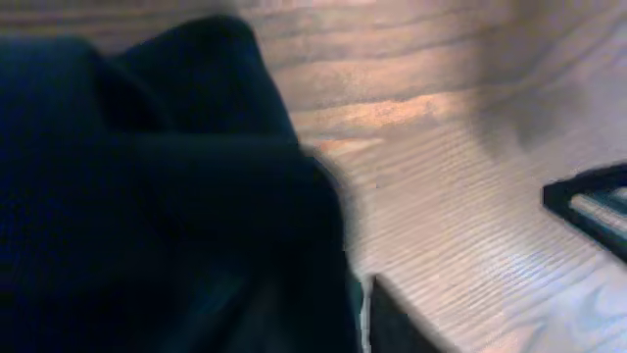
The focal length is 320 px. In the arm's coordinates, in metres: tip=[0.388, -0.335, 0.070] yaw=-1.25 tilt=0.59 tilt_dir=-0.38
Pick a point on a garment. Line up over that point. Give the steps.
Garment: at (172, 219)
Where the gripper would land: (266, 248)
Error right in the picture ~ -0.040 m
Error up in the picture ~ 0.014 m
Picture right, in the arm's axes = (cos(yaw), sin(yaw)) = (cos(-1.25), sin(-1.25)) = (0.315, -0.949)
Picture up, in the arm's axes = (-sin(yaw), cos(yaw)) = (0.949, 0.315)
Move = error right * picture right + error up * picture up = -0.040 * (0.315, -0.949) + 0.014 * (0.949, 0.315) = (0.001, 0.042) m
Goal = tip + move = (0.388, -0.335) + (0.001, 0.042) = (0.389, -0.293) m
Distance to move = sqrt(0.001**2 + 0.042**2) = 0.042 m
Lined up before the move (within 0.02 m)? 0.042 >= 0.02, so no
